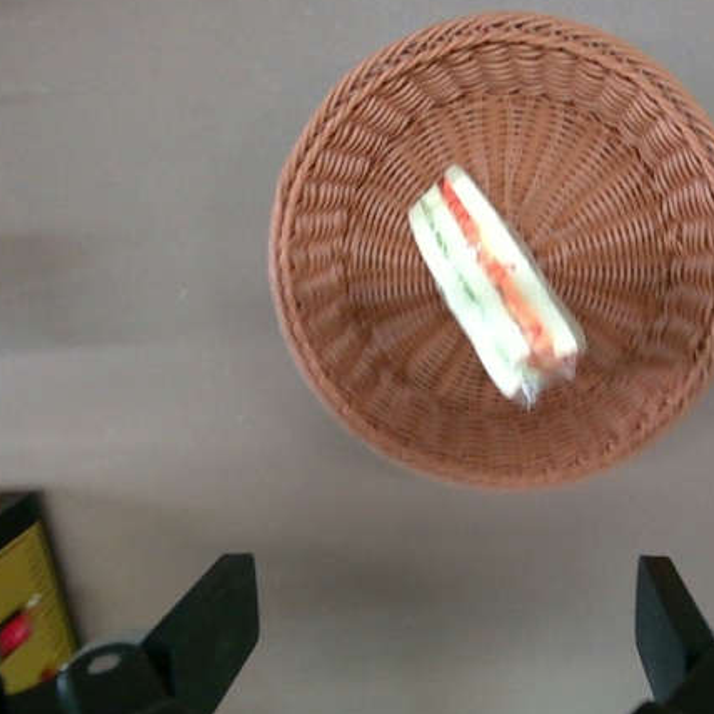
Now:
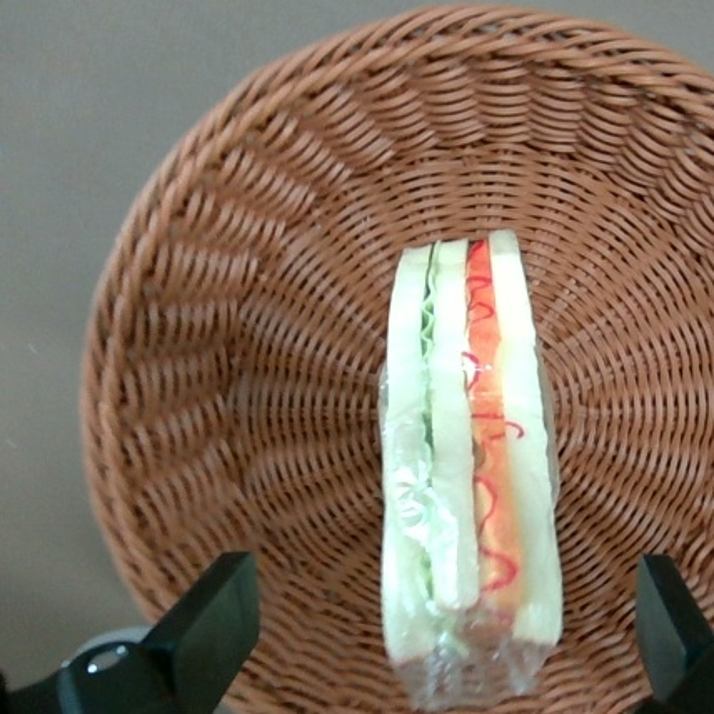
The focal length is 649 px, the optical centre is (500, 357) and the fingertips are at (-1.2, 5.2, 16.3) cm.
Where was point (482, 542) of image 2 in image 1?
[520, 326]
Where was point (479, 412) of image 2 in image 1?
[489, 270]
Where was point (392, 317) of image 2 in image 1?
[421, 252]
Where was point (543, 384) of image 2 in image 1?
[514, 237]
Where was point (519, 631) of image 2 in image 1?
[557, 353]
